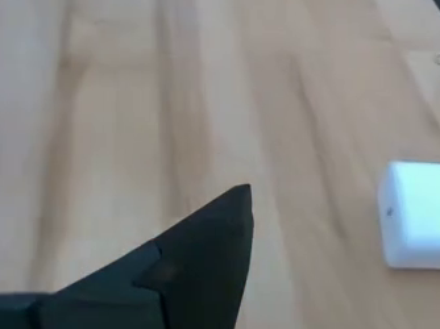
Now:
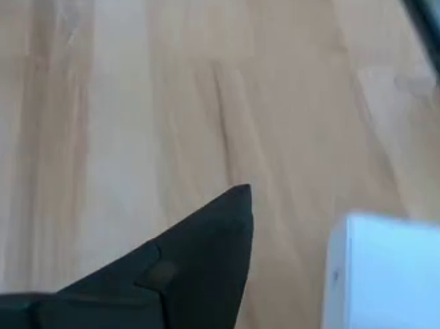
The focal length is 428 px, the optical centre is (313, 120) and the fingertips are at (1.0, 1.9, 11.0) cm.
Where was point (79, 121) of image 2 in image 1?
[199, 99]
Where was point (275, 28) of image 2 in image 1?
[334, 27]
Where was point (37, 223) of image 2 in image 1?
[179, 169]
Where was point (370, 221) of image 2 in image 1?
[418, 166]
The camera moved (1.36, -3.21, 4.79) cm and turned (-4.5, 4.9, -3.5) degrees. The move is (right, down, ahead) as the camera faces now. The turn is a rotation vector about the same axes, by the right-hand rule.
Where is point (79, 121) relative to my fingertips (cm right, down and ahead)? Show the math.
In image 1: (199, 99)
Lens distortion: small
With the camera's turn undone = (199, 99) rotated by (4.5, -4.9, 3.5) degrees = (160, 56)
Shift in x = 160 - 79 = 81 px
Pixels from centre = 160 - 313 = -153 px
Depth = (focal length · move right - pixels from centre · move ahead) / shift = (428 · 1.36 - (-153) · 4.79) / 81 = (582.08 - (-732.87)) / 81 = 1314.95 / 81 = 16.2 cm
Right of the camera = (x - centre x) · depth / focal length = (79 - 313) · 16.2 / 428 = -8.9 cm
Down from the camera = (y - centre y) · depth / focal length = (121 - 120) · 16.2 / 428 = 0.0 cm
From the fingertips = (right, down, depth) - fingertips = (-8.9, 0.0, 16.2) - (1.0, 1.9, 11.0) = (-9.9, -1.9, 5.2) cm
Between the fingers? no
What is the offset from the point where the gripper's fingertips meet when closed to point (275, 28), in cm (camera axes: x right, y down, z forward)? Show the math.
In image 1: (334, 27)
Lens distortion: small
With the camera's turn undone = (334, 27) rotated by (4.5, -4.9, 3.5) degrees = (304, -8)
Shift in y = -8 - 28 = -36 px
Pixels from centre = -8 - 120 = -128 px
Depth = (focal length · move down - pixels from centre · move ahead) / shift = (428 · (-3.21) - (-128) · 4.79) / (-36) = (-1373.88 - (-613.12)) / (-36) = -760.76 / (-36) = 21.1 cm
Right of the camera = (x - centre x) · depth / focal length = (275 - 313) · 21.1 / 428 = -1.9 cm
Down from the camera = (y - centre y) · depth / focal length = (28 - 120) · 21.1 / 428 = -4.5 cm
From the fingertips = (right, down, depth) - fingertips = (-1.9, -4.5, 21.1) - (1.0, 1.9, 11.0) = (-2.9, -6.4, 10.1) cm
Between the fingers? no
